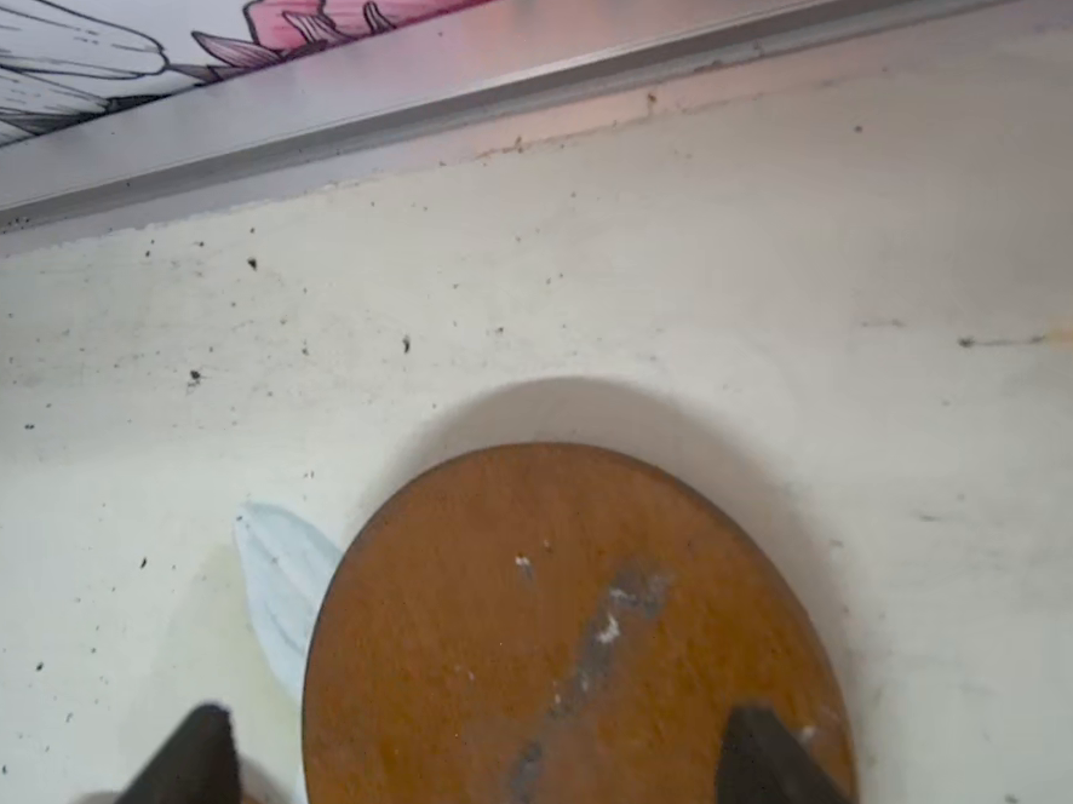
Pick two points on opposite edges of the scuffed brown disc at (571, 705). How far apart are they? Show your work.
True span ≈ 10.9 cm
Endpoints: (304, 705), (843, 705)
Span in the image = 843 - 304 = 539 px
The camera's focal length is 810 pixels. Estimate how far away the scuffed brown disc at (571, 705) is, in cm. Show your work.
Depth = focal length × true span / span in the image = 810 × 10.9 / 539 = 16.4 cm
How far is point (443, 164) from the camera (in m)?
0.19
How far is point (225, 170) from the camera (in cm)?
25.6
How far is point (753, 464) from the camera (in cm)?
15.6
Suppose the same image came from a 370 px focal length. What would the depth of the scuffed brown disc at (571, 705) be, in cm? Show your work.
Depth = focal length × true span / span in the image = 370 × 10.9 / 539 = 7.5 cm
